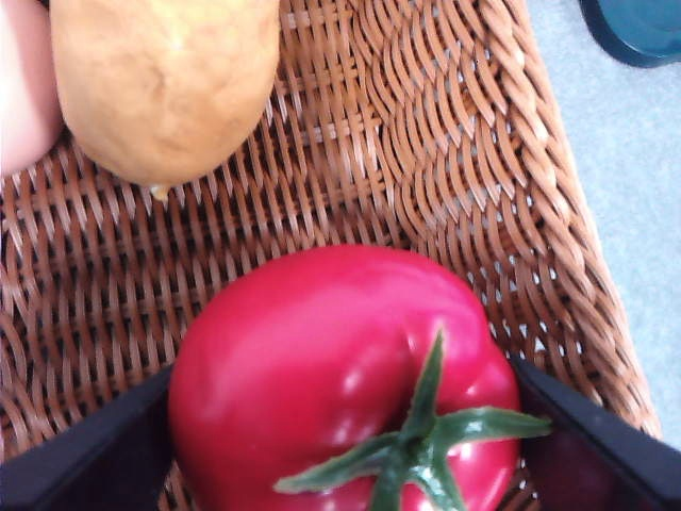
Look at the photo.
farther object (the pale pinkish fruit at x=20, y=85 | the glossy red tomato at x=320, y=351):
the pale pinkish fruit
